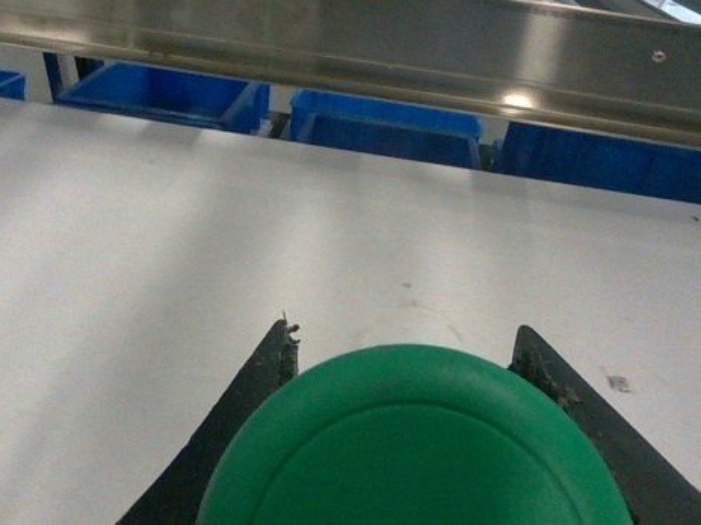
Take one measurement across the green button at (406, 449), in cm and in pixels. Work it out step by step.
Actual span: about 4.3 cm
Opposite edges: (225, 449), (596, 449)
Span in pixels = 596 - 225 = 371 px
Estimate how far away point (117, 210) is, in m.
0.495
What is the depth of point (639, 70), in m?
0.490
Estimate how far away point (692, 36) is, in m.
0.472
